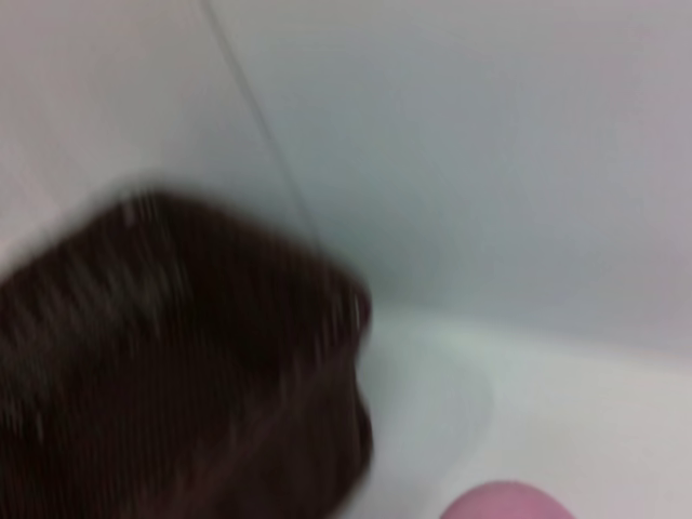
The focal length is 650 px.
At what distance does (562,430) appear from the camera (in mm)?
391

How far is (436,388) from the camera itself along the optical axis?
0.448m

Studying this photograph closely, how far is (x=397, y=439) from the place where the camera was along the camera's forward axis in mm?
427

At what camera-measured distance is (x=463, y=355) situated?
46.3 cm

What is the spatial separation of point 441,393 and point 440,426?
27 mm

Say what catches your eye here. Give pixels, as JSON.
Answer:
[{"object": "basket", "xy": [185, 358]}, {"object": "peach", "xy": [508, 503]}]

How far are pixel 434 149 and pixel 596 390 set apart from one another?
0.585 ft

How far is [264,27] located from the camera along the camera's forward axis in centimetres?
38.8

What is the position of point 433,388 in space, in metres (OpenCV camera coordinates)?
(0.055, 0.088, 0.450)

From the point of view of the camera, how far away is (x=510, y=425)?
407mm

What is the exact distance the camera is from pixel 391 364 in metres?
0.479

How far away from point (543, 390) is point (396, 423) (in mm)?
97

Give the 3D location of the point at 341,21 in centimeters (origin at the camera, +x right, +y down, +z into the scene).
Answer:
(-0.7, -13.0, 35.7)

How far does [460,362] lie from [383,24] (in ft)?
0.768

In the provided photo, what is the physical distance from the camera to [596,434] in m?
0.383
